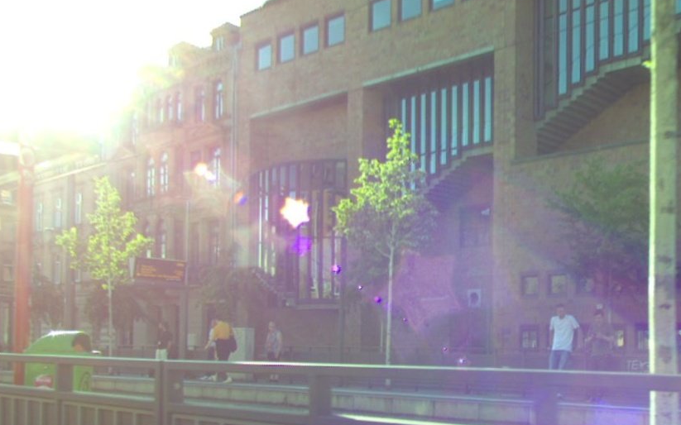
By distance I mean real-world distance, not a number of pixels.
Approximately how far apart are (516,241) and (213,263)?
67.7 feet

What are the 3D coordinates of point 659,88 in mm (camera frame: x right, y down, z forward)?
(1090, -414, 2802)

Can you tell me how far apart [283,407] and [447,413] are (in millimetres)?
4316

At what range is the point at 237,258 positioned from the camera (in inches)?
1749

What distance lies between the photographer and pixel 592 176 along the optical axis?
86.5ft

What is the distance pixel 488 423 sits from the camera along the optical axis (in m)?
13.2

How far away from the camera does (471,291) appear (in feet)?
123

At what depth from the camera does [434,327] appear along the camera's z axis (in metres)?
35.2

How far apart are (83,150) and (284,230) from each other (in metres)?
38.6

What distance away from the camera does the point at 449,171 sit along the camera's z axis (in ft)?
119

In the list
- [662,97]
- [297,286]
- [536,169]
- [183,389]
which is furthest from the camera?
[297,286]

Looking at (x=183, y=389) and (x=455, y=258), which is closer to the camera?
(x=183, y=389)

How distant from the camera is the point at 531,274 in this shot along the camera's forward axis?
3079 centimetres

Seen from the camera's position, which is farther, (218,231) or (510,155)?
(218,231)

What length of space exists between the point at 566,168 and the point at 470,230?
8.18m

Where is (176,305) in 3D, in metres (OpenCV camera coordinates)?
(-9.28, 5.19, 47.78)

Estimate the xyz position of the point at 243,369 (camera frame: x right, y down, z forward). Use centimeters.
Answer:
(-254, 402, 2180)

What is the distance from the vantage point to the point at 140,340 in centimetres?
5029

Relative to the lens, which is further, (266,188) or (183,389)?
(266,188)

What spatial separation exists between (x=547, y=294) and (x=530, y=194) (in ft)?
12.5

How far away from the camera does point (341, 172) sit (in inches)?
1539

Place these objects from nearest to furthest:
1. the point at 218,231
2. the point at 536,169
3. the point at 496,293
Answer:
the point at 536,169
the point at 496,293
the point at 218,231

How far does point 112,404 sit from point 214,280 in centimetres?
2075
